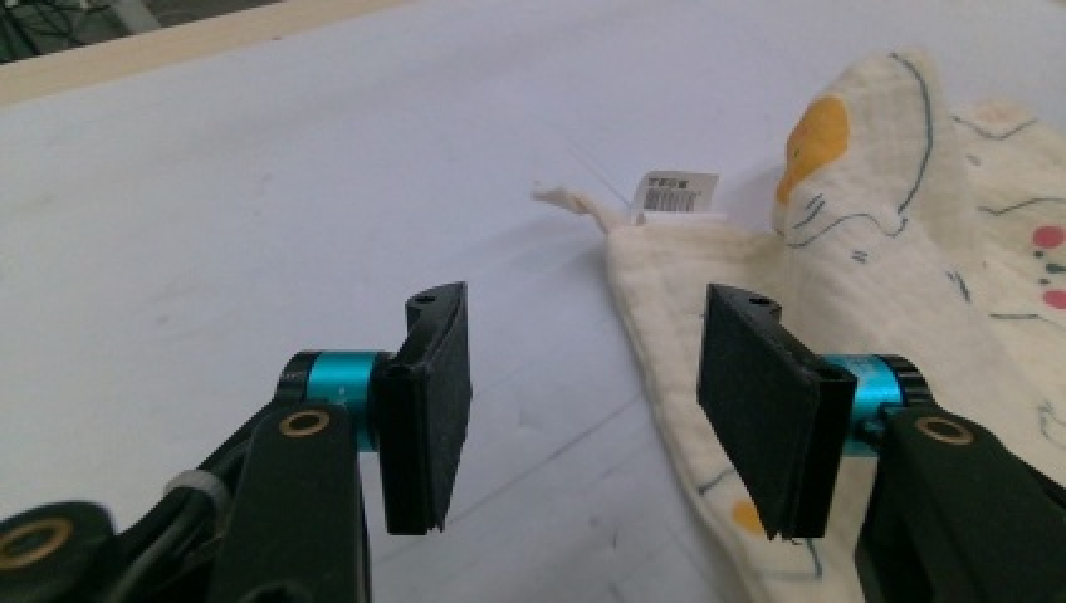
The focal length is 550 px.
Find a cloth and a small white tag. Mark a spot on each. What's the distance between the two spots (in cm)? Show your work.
Cloth: pixel (908, 265), depth ≈ 14.4 cm
Small white tag: pixel (675, 194), depth ≈ 19.8 cm
Offset across the image ≈ 5.6 cm
Depth offset = 19.8 − 14.4 = 5.4 cm
Total distance = √(offset across the image² + depth offset²) = √(5.6² + 5.4²) = 7.8 cm
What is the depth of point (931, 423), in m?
0.07
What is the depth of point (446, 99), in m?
0.23
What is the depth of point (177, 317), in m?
0.16
